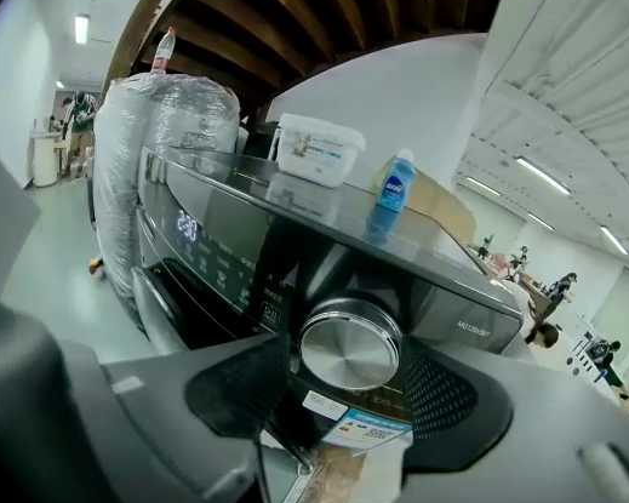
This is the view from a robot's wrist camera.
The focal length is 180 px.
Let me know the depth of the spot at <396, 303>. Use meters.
0.10m
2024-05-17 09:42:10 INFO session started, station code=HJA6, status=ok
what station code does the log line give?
the station code in the log is HJA6.
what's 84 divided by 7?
it's 12
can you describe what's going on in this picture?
a gripper is reaching toward the round silver knob on the front of a dark appliance that looks like a washing machine. there are a few containers on top of it and something wrapped in clear plastic beside it. people and equipment can be seen in the room behind.
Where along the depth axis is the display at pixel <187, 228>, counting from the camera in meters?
0.17m
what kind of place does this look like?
it looks like a big indoor workspace with white walls and long ceiling lights.
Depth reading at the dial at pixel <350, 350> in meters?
0.10m
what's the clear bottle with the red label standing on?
the plastic-wrapped thing
